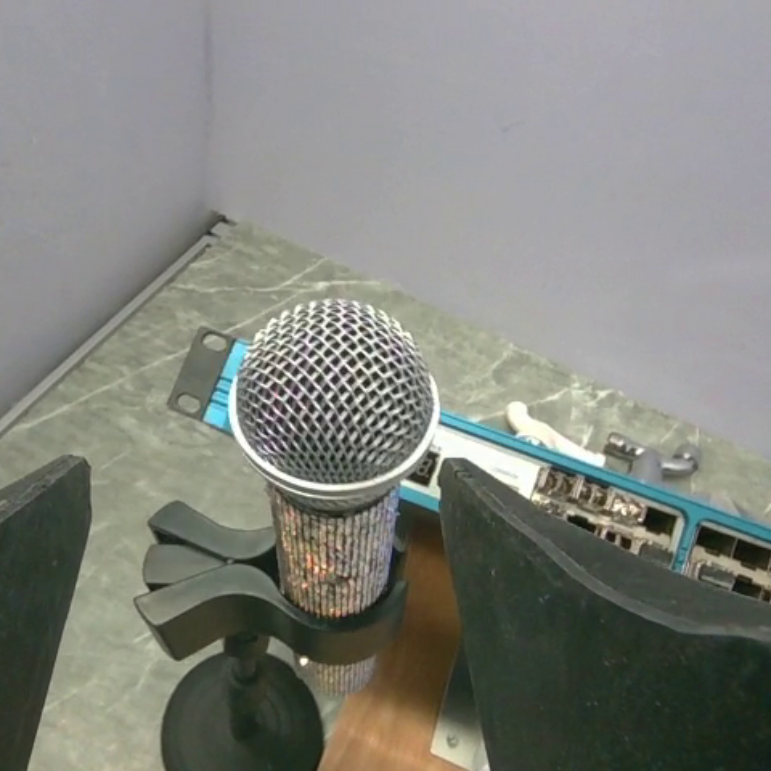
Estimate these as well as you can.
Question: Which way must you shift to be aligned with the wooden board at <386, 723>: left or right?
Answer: right

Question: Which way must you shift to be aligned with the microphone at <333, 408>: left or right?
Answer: right

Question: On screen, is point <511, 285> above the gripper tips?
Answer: yes

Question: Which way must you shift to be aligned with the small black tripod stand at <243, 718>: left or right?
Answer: left

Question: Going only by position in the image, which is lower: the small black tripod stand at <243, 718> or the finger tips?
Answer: the small black tripod stand at <243, 718>

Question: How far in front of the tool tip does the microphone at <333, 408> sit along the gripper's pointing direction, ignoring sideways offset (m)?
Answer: ~0.030 meters

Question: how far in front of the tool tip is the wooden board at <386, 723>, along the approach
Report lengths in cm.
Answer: ~4.7 centimeters

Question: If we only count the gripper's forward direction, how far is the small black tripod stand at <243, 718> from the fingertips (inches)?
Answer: ~1.5 inches

